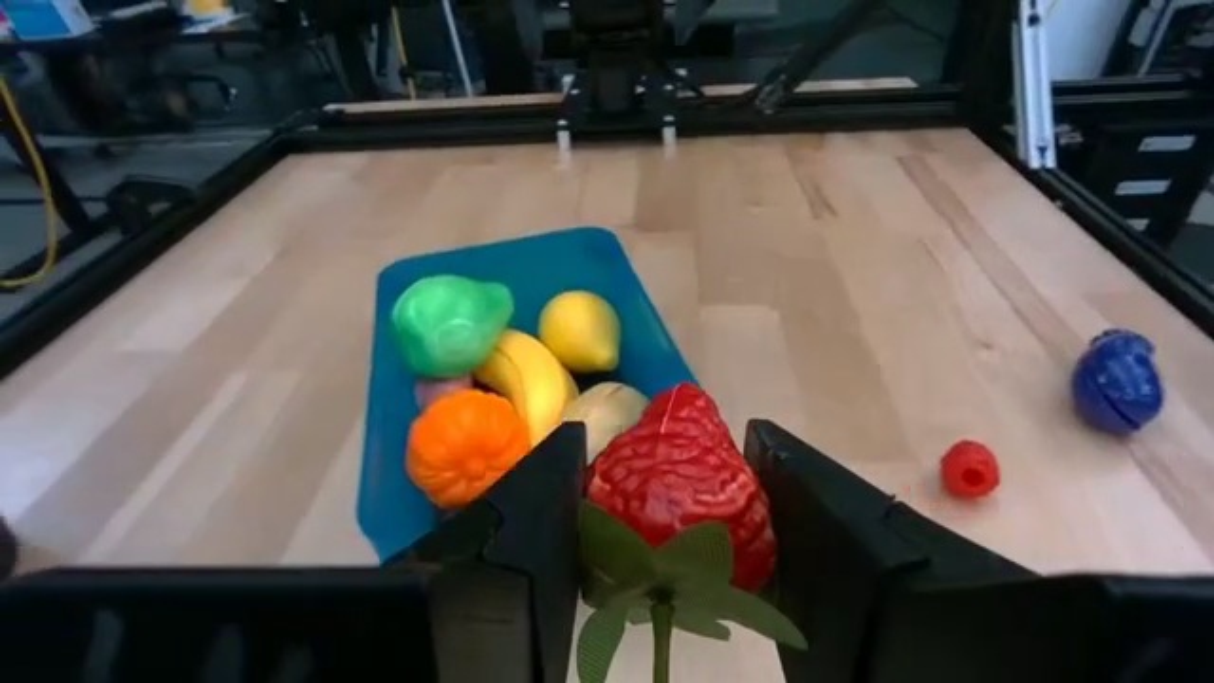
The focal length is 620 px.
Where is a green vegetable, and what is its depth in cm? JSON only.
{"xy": [450, 321], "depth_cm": 27.3}
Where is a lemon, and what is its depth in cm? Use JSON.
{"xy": [579, 329], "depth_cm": 30.7}
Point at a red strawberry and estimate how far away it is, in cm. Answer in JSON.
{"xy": [678, 486], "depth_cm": 8.1}
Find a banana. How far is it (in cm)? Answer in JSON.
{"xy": [528, 376], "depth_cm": 28.9}
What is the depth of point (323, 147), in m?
0.668
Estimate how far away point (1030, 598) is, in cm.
4.2
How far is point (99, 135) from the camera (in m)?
3.536
